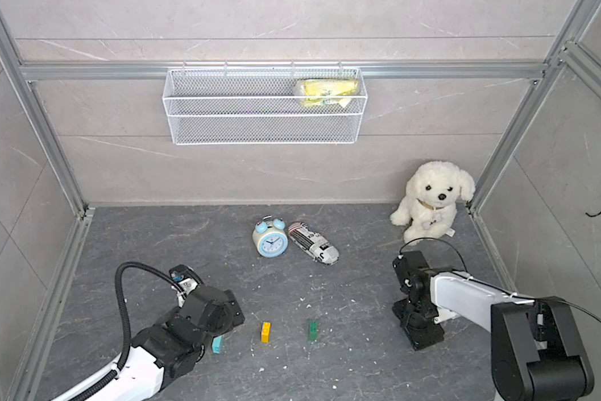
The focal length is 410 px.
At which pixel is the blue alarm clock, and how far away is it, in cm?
(270, 238), 106.8 cm
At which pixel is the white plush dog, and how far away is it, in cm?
(429, 208), 106.3 cm
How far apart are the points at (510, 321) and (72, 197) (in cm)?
113.3
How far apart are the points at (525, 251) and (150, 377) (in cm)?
100.1
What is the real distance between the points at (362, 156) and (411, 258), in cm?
41.1
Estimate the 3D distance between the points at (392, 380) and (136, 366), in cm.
58.9
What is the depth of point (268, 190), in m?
1.228
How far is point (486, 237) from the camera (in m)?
1.221
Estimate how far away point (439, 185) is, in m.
1.015
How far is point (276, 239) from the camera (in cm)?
107.1
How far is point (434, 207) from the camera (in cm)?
106.4
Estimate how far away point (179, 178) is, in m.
1.194
